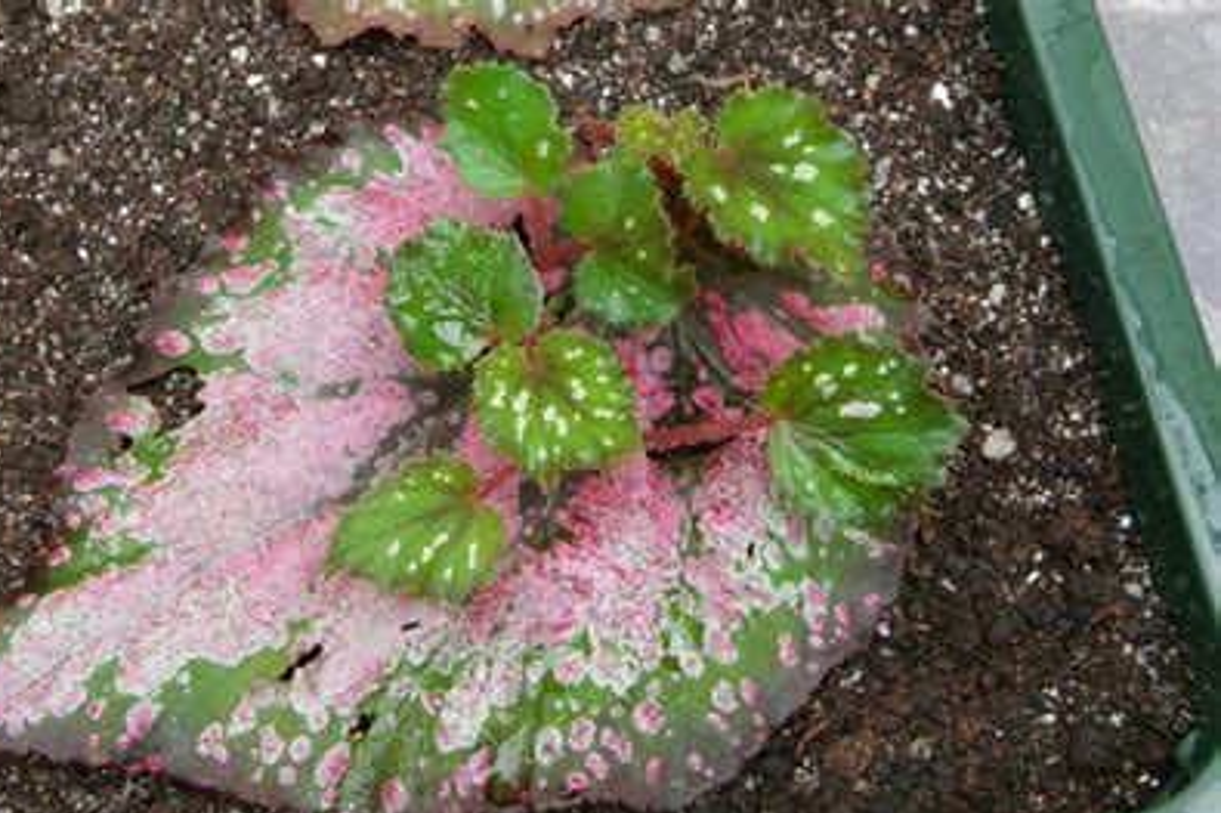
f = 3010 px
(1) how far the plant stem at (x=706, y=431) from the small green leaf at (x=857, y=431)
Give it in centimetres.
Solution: 2.8 cm
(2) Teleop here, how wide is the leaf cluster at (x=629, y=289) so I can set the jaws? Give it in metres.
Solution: 0.069 m
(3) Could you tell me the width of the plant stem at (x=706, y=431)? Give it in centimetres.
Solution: 0.3 cm
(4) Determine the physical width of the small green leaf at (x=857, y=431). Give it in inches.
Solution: 1.0 in
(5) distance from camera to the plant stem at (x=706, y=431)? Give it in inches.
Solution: 16.4 in
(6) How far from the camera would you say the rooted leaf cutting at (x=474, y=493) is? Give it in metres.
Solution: 0.406 m
